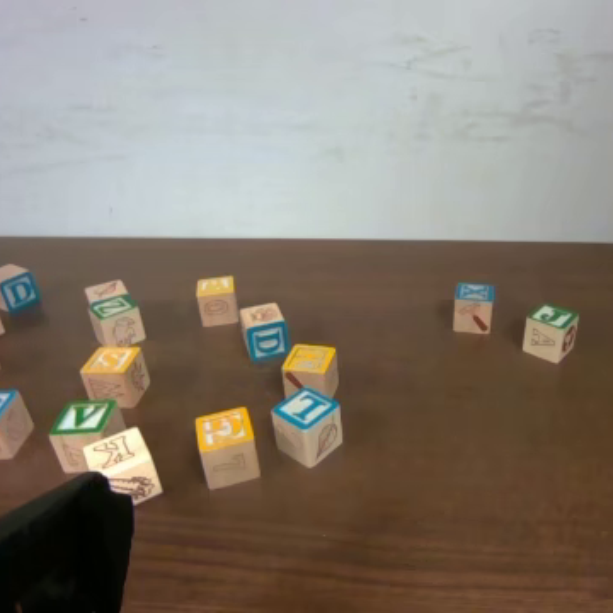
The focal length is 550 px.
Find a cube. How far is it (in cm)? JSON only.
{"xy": [225, 428], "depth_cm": 32.0}
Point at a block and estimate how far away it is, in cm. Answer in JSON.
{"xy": [309, 431], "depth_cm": 31.9}
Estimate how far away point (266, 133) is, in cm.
58.8
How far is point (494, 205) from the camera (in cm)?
61.4
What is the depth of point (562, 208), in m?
0.612
